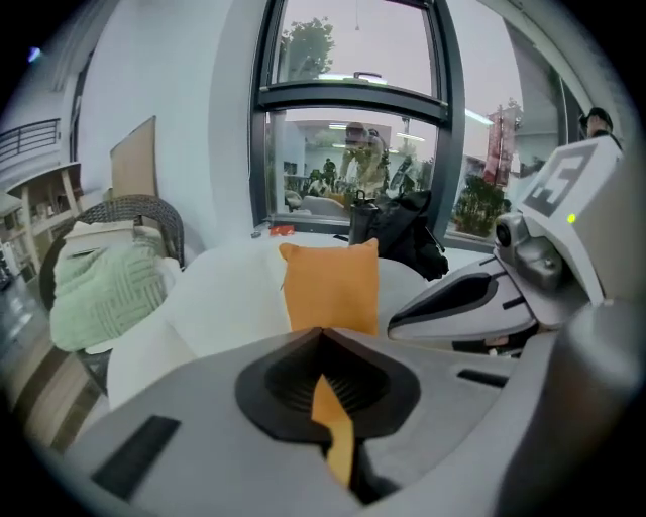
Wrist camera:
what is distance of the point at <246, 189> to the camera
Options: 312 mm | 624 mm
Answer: 624 mm
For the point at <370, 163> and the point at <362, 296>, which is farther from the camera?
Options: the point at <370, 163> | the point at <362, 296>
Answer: the point at <370, 163>
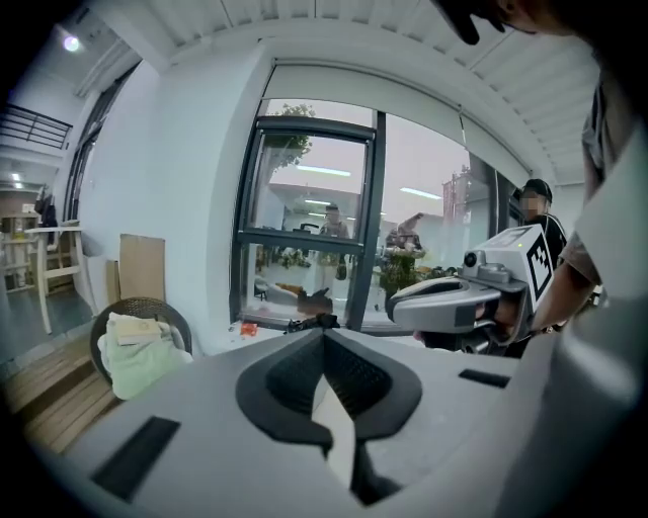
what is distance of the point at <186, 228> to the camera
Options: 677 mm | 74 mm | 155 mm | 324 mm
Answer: 677 mm
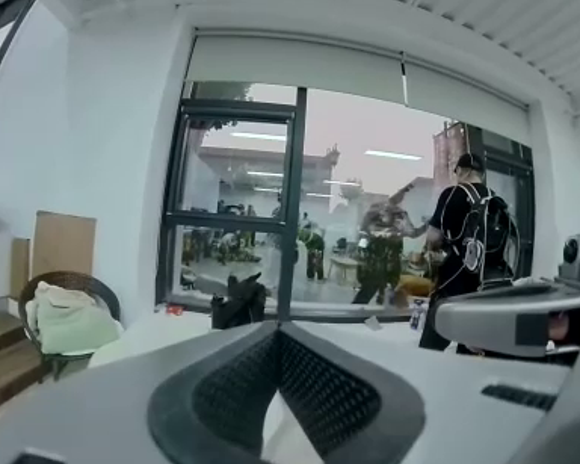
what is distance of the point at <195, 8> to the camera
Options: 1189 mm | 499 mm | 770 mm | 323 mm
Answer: 1189 mm
